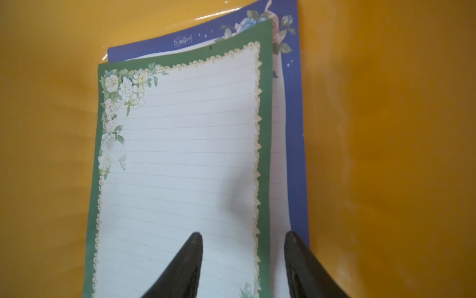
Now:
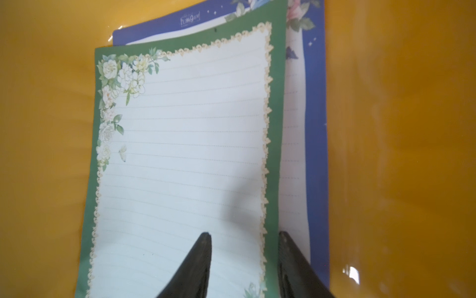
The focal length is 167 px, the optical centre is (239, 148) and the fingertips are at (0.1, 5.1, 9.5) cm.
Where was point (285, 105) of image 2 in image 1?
[273, 115]
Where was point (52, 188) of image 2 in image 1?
[53, 199]
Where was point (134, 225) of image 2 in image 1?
[134, 232]
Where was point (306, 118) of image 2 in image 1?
[286, 129]
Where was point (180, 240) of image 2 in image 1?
[178, 243]
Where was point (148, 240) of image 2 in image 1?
[149, 244]
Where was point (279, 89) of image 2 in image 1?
[267, 100]
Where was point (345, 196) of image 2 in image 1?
[320, 200]
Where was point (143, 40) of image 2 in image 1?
[141, 57]
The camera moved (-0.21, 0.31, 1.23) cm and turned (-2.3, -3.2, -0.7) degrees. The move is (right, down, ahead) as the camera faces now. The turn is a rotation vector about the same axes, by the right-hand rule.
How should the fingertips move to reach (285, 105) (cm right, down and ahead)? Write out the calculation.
Match in image 1: (273, 115)
Lens distortion: small
With the camera's turn undone = (273, 115) rotated by (2.3, 3.2, 0.7) degrees = (284, 108)
Shift in y = 108 - 105 = 3 px, too small to triangulate
Estimated depth ~ 9.4 cm
Right of the camera ~ 2.6 cm
Down from the camera ~ -2.2 cm
Offset = (right, down, depth) - fingertips = (2.6, -2.2, 9.4) - (0.1, 5.1, 9.5) = (2.5, -7.3, -0.1) cm
If I closed now, would that point be between the fingertips? no
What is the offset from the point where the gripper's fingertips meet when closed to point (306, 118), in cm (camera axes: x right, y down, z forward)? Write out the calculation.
Match in image 1: (286, 129)
Lens distortion: small
With the camera's turn undone = (286, 129) rotated by (2.3, 3.2, 0.7) degrees = (297, 122)
Shift in x = 297 - 306 = -9 px, too small to triangulate
Estimated depth ~ 9.0 cm
Right of the camera = (x - centre x) * depth / focal length = (306 - 239) * 9.0 / 167 = 3.6 cm
Down from the camera = (y - centre y) * depth / focal length = (118 - 148) * 9.0 / 167 = -1.6 cm
Offset = (right, down, depth) - fingertips = (3.6, -1.6, 9.0) - (0.1, 5.1, 9.5) = (3.5, -6.7, -0.5) cm
If I closed now, would that point be between the fingertips? no
